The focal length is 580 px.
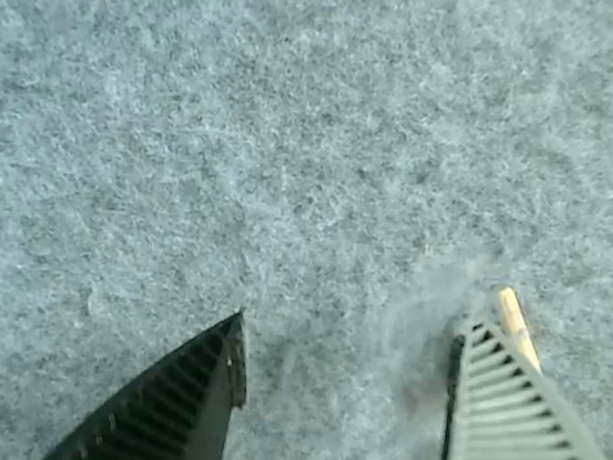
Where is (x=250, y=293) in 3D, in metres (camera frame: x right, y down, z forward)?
(-0.015, 0.016, 0.150)

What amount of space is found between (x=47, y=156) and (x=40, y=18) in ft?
0.105

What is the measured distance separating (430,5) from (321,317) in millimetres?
81

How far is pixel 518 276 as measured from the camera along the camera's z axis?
156mm

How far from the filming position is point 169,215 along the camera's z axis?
0.476 feet

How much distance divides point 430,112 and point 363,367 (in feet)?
0.224

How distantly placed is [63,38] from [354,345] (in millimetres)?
105

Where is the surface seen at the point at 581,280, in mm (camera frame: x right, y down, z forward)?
(72, 13, 158)

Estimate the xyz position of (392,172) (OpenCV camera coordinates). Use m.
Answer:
(0.021, -0.015, 0.148)

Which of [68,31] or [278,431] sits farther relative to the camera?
[278,431]

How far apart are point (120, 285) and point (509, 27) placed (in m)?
0.115

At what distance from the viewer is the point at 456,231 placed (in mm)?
152

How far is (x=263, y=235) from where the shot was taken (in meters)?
0.148

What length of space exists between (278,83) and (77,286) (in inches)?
2.85

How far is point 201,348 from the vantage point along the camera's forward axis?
0.119 metres

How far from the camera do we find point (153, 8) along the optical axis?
13.6cm

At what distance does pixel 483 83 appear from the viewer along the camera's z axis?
5.78 inches

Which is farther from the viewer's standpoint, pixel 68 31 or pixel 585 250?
pixel 585 250

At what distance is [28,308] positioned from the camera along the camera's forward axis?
14.6 cm

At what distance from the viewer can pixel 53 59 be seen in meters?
0.136
